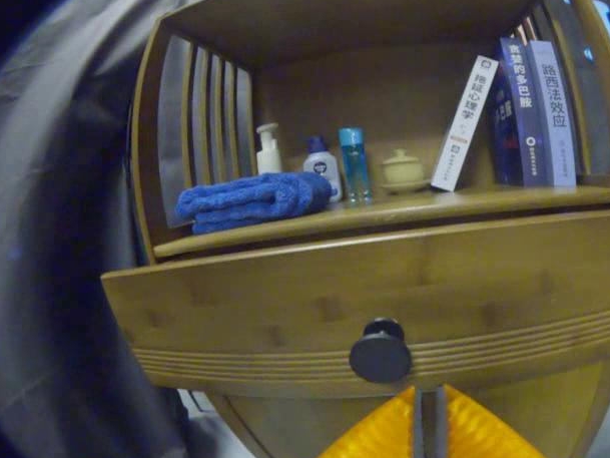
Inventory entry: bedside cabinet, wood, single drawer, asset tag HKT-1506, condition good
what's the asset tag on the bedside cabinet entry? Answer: HKT-1506
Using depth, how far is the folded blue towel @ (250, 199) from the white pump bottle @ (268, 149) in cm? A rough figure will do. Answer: 26
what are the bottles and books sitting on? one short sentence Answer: They're on the open shelf of a wooden cabinet.
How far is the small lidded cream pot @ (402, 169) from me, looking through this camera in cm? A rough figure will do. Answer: 50
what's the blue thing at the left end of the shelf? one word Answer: Towel
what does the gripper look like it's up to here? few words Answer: Opening or closing a drawer
